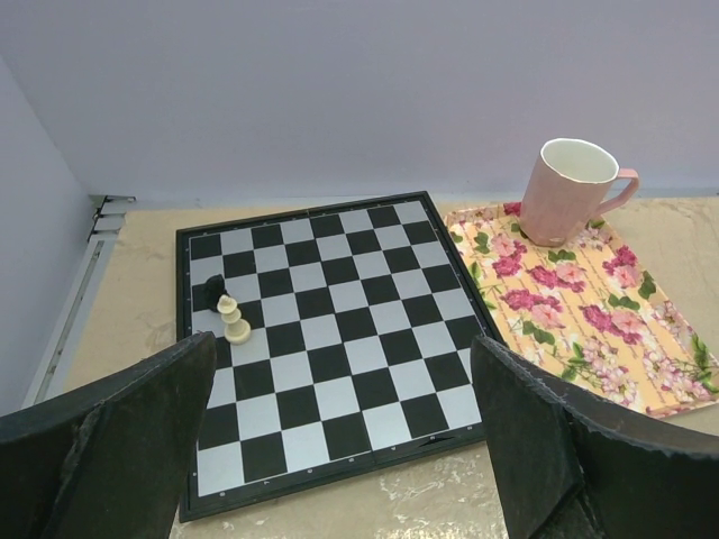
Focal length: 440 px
If the gripper needs to reach the pink cup, does it go right or left from the camera's viewpoint? Format: JSON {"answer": "right"}
If I tell the robot to shift its gripper leftward in the camera frame, will that help it reach the pink cup? Format: JSON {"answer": "no"}
Does hugging the left side of the frame give less or more clearance from the floral tray at (578,308) than hugging the right side? Format: JSON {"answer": "more"}
